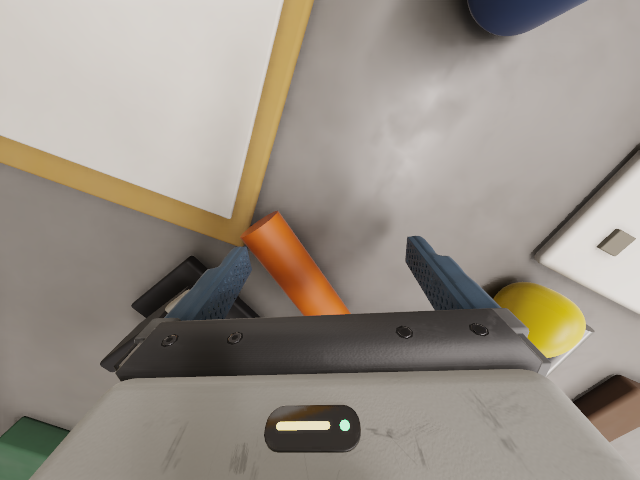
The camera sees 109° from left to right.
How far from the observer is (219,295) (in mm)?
121

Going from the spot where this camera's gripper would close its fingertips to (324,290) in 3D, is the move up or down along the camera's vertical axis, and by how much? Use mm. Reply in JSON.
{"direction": "down", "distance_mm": 32}

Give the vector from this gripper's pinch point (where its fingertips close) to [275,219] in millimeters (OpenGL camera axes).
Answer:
(-37, 25, -7)

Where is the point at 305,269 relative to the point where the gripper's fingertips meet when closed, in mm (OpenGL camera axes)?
(-16, -14, -18)

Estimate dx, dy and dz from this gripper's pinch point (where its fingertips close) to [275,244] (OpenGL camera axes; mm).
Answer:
(-37, 7, -5)

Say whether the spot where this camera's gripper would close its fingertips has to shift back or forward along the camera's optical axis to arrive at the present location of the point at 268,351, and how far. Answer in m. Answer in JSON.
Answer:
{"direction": "back", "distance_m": 0.099}

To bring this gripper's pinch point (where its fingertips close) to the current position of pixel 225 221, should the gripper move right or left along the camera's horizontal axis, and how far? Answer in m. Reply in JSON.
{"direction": "left", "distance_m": 0.083}

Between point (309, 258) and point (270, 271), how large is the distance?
0.033 meters

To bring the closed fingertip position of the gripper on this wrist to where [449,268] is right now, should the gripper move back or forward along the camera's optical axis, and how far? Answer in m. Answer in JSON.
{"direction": "back", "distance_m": 0.048}

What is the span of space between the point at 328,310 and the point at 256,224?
9.3 centimetres

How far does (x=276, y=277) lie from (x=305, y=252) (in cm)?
3.0

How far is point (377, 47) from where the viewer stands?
5.77 inches

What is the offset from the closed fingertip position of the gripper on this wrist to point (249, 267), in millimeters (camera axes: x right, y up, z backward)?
(-55, -10, 0)

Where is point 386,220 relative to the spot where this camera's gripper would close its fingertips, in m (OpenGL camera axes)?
(0.052, 0.026, -0.030)

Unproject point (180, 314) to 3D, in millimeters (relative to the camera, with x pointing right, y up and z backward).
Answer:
(-61, -33, -100)

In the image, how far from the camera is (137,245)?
21.2cm

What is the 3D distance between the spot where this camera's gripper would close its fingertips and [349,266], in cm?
5.7

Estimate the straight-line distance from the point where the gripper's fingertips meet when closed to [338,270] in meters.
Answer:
0.057

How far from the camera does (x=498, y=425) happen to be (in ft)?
0.144

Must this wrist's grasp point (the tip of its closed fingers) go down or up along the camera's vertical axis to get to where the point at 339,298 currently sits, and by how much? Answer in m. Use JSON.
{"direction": "down", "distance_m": 0.044}
